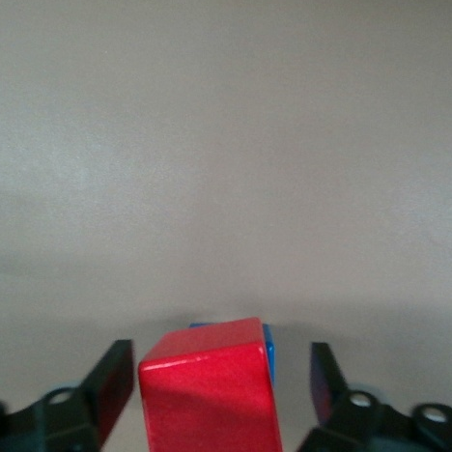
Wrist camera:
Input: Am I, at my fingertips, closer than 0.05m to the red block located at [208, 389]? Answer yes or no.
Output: Yes.
